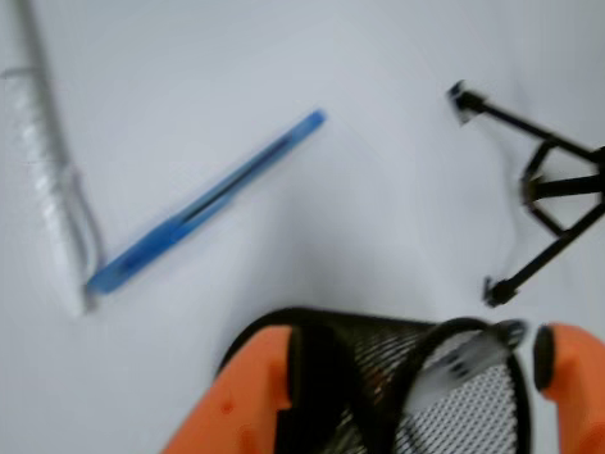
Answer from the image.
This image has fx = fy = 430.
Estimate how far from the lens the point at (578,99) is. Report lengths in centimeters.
roughly 38.4 cm
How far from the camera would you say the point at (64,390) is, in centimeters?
roughly 16.2 cm
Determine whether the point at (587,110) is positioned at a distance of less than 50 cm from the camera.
yes
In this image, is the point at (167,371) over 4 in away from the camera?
yes
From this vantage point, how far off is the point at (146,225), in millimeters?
roughly 186 mm
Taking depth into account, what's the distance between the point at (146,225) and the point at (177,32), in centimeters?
roughly 8.9 cm
